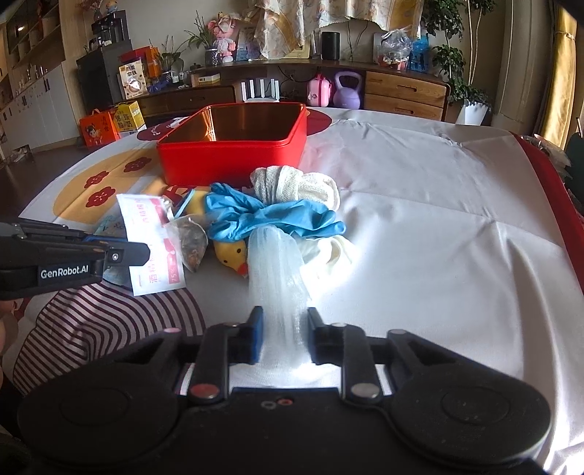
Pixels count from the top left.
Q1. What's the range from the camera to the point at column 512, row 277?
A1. About 20.9 cm.

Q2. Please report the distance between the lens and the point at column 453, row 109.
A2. Around 126.1 cm.

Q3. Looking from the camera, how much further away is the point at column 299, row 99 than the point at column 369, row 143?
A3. Approximately 128.2 cm.

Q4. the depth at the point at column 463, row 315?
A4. Around 18.9 cm.

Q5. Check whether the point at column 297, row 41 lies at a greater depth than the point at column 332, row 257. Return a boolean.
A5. true

